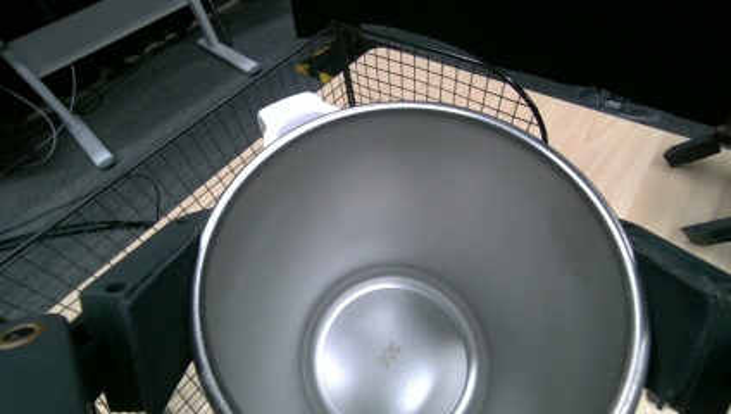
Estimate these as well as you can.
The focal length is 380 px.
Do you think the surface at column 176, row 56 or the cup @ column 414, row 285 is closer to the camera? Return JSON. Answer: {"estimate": "cup @ column 414, row 285"}
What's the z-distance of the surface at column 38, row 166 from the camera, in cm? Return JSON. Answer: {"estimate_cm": 155}
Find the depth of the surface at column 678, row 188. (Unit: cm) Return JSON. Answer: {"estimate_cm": 38}
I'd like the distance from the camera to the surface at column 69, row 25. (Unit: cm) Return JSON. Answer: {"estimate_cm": 157}
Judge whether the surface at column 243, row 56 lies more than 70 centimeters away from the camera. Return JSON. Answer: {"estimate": true}
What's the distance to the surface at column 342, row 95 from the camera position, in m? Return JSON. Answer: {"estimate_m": 0.54}
